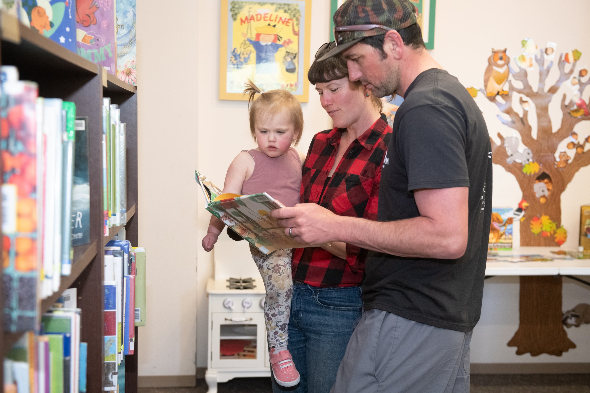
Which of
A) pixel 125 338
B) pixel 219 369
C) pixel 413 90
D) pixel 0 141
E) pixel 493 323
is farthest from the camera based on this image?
pixel 493 323

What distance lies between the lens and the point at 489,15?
3.26 metres

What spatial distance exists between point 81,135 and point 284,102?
0.97m

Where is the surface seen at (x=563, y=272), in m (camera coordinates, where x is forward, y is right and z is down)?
(2.76, 1.55, 0.44)

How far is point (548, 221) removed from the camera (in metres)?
3.34

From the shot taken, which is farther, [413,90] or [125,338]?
[125,338]

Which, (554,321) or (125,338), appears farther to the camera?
(554,321)

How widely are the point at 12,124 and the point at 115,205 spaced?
2.45ft

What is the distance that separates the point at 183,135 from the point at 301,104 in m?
0.79

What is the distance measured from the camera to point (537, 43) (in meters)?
3.29

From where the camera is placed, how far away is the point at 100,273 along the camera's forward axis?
43.5 inches

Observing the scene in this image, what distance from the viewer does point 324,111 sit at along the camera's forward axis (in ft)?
10.4

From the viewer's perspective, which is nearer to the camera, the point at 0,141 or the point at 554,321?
the point at 0,141

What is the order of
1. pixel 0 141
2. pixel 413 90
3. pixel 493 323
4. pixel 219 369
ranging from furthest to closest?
1. pixel 493 323
2. pixel 219 369
3. pixel 413 90
4. pixel 0 141

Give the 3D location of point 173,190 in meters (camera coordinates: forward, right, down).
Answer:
(2.99, -0.76, -0.04)

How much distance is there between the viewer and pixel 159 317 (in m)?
3.06

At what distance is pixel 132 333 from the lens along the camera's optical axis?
4.95ft

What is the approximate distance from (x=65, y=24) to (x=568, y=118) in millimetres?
3324

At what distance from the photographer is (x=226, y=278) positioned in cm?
315

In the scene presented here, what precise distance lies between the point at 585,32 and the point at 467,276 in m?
2.91

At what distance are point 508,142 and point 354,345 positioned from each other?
249 cm

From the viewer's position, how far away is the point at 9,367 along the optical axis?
2.20ft

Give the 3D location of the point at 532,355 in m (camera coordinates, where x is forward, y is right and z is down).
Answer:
(3.42, 1.71, 1.14)
